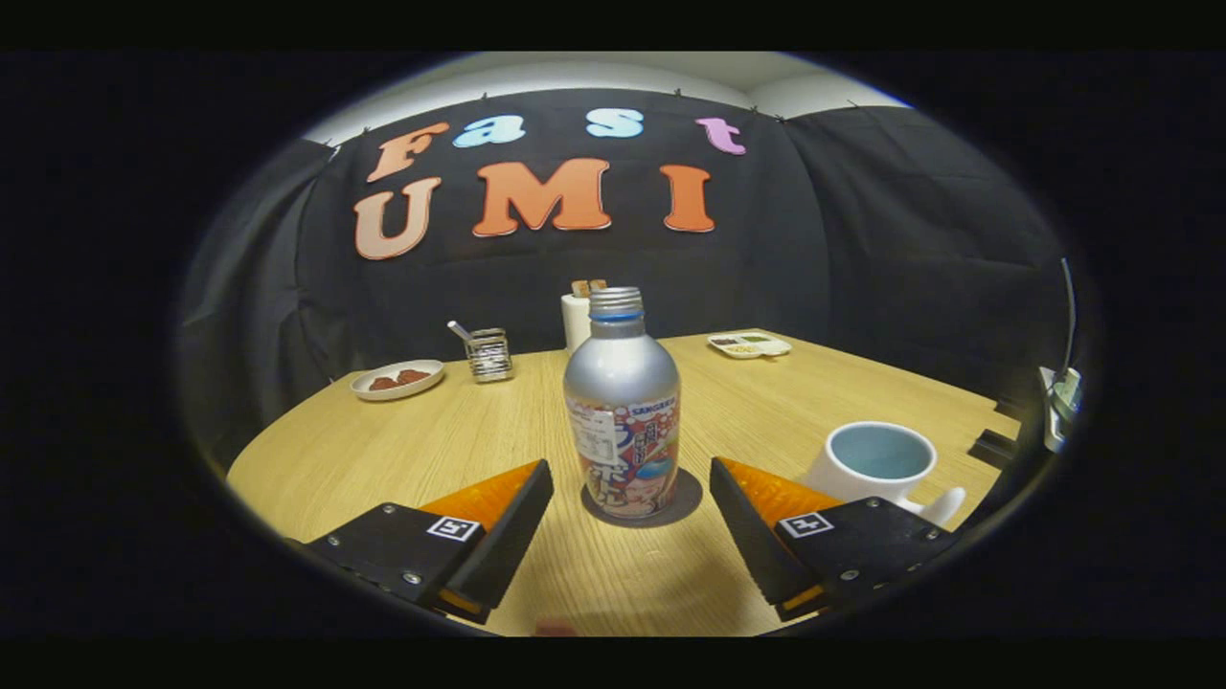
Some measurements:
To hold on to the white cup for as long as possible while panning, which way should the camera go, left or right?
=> Right.
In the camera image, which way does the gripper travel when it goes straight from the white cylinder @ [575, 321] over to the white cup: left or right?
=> Right.
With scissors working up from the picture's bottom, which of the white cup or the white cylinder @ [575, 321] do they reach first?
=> The white cup.
